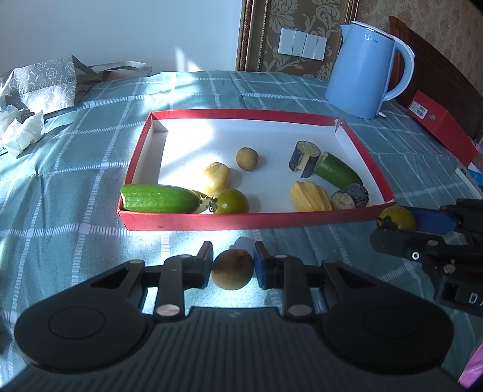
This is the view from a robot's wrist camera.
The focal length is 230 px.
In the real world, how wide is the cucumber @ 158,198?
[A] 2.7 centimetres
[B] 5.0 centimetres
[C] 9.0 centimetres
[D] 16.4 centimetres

A

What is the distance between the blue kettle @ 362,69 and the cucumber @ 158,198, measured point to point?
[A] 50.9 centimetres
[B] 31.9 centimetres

A

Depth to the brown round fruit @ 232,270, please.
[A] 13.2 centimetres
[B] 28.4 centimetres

A

